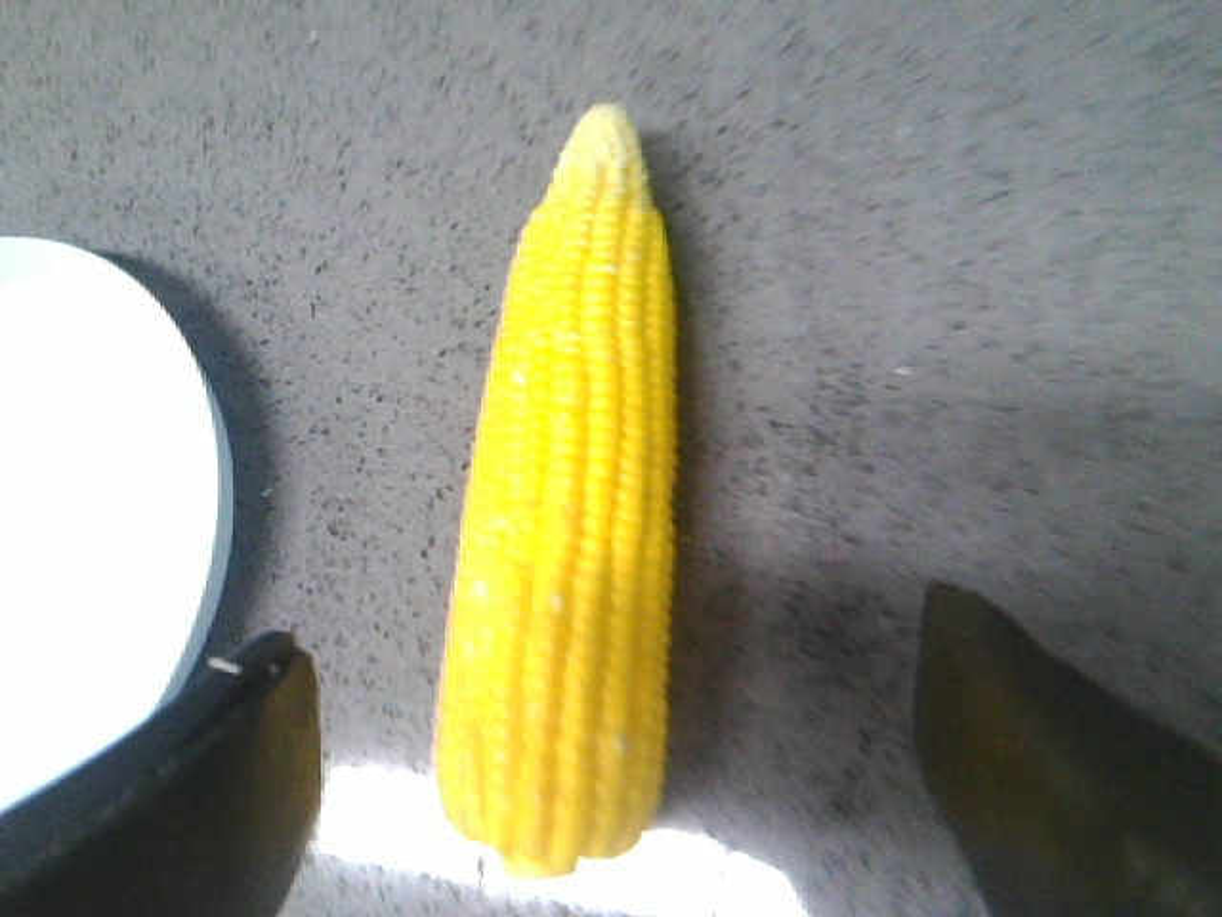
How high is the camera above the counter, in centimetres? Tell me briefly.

The camera is at 23.9 cm.

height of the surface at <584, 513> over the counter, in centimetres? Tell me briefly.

Its height is 4.3 cm.

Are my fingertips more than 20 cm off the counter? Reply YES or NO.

NO

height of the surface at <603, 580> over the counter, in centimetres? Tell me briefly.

It's 4.1 cm up.

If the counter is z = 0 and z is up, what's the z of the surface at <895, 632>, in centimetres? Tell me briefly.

Its height is 0.0 cm.

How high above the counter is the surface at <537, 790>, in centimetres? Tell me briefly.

Its height is 4.3 cm.

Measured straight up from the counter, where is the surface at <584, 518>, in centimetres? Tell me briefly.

It's 4.3 cm up.

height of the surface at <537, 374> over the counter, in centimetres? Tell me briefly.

Its height is 4.3 cm.

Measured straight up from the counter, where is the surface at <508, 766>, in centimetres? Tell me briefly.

It's 4.4 cm up.

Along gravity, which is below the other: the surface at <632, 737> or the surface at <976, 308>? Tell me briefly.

It's the surface at <976, 308>.

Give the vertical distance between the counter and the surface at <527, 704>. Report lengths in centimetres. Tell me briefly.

Its height is 4.4 cm.

